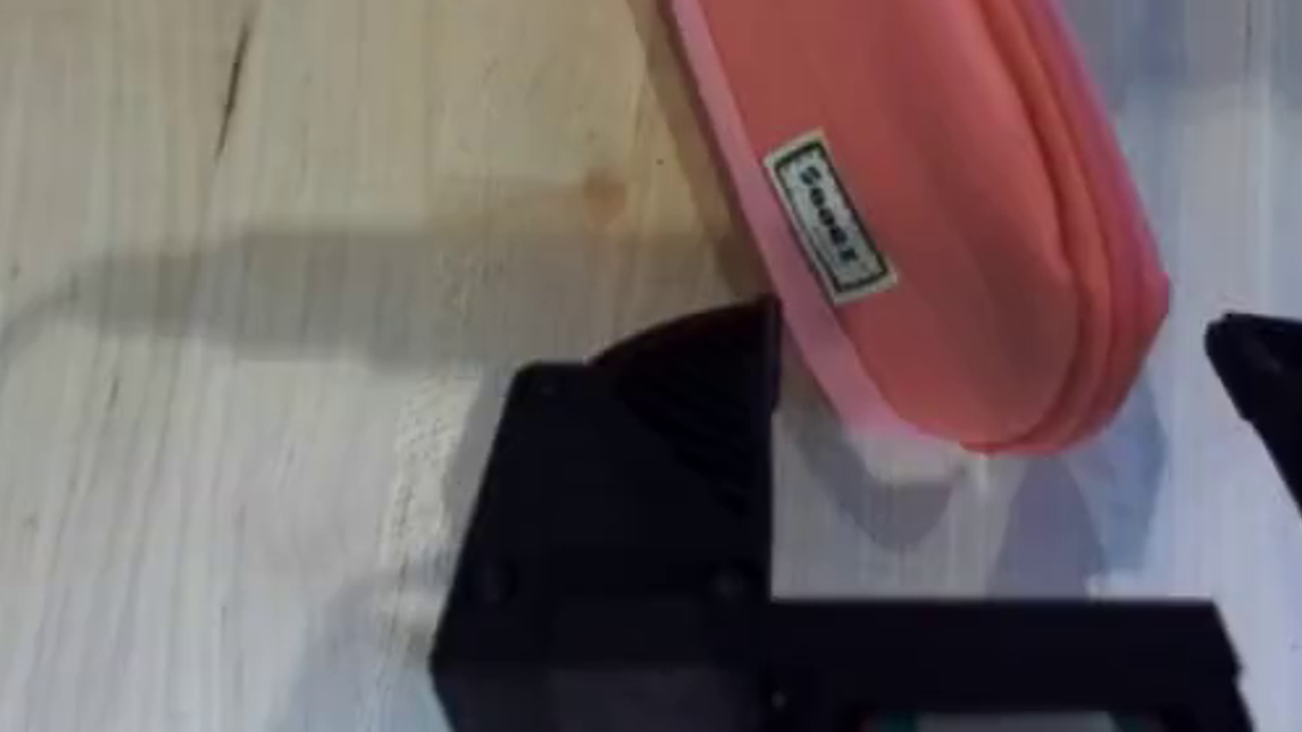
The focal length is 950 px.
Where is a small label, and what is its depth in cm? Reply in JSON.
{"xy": [840, 249], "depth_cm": 21.0}
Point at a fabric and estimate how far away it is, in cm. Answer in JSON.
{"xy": [916, 142], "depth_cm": 19.5}
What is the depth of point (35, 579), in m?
0.192
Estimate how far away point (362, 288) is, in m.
0.217
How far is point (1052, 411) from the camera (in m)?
0.186
